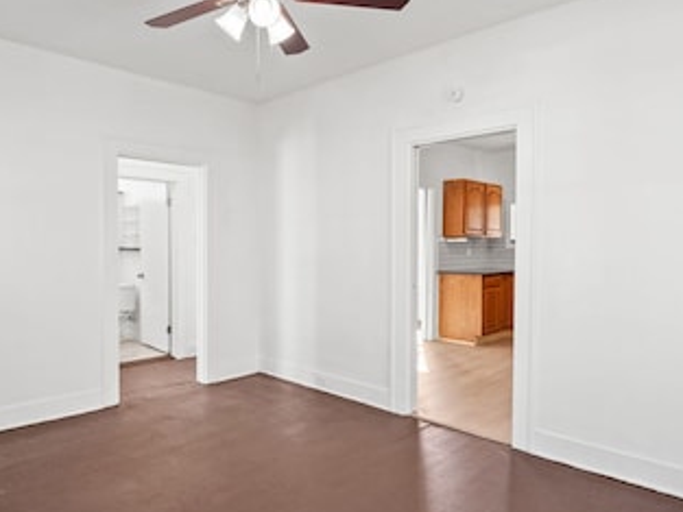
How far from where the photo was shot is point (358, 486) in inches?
110

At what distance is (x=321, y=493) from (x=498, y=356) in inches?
147

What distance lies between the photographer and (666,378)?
281 cm

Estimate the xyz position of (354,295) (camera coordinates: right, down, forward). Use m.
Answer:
(0.08, 0.31, 4.26)

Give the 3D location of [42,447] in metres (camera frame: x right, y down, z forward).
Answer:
(-1.90, 1.21, 3.15)

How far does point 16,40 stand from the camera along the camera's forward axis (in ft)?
11.0

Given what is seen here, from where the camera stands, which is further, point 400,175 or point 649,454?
point 400,175

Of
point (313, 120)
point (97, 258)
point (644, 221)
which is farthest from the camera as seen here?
point (313, 120)

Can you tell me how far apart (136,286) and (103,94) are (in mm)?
3535

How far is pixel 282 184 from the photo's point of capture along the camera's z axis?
4817 millimetres

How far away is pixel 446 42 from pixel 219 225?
8.19 ft

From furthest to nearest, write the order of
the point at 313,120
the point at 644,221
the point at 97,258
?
the point at 313,120
the point at 97,258
the point at 644,221

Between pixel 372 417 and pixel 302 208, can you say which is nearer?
pixel 372 417

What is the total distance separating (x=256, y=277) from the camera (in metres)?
5.05

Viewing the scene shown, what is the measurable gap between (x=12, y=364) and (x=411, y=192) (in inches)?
122

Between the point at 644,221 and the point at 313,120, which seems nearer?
the point at 644,221

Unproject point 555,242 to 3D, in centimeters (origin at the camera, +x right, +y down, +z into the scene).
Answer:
(125, -9, 316)

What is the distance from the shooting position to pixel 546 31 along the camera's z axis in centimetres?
313

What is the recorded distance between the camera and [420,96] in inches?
149

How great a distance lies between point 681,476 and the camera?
277 cm

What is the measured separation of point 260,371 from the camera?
508 cm

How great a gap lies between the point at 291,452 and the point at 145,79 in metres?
3.12

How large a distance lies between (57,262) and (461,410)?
3238 millimetres
